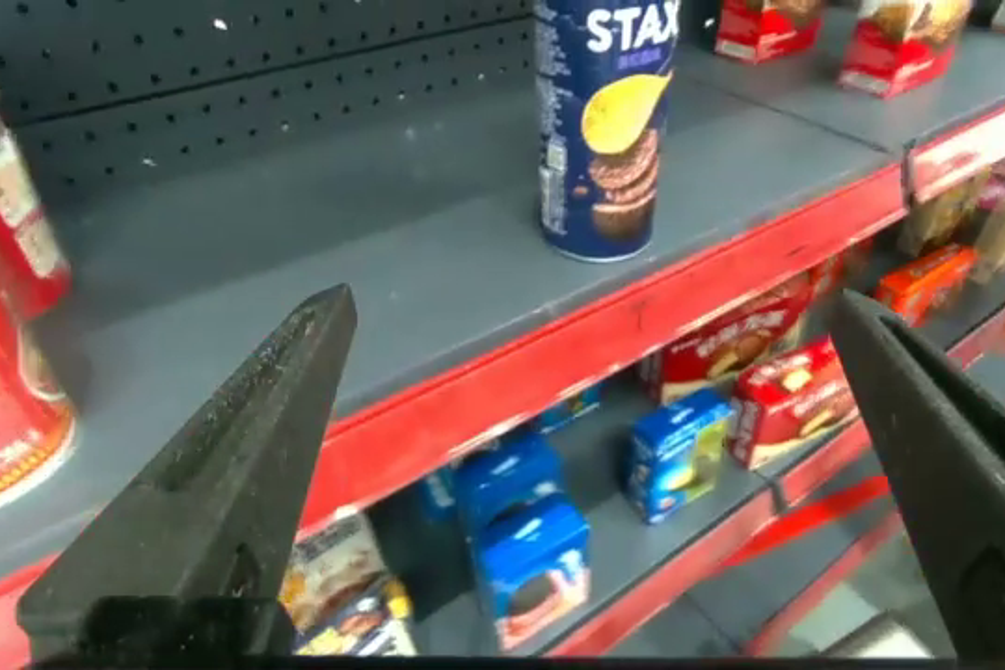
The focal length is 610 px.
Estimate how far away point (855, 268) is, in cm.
89.1
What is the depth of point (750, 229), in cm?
36.4
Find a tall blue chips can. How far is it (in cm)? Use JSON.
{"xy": [600, 121], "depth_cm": 27.9}
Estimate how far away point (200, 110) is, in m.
0.408
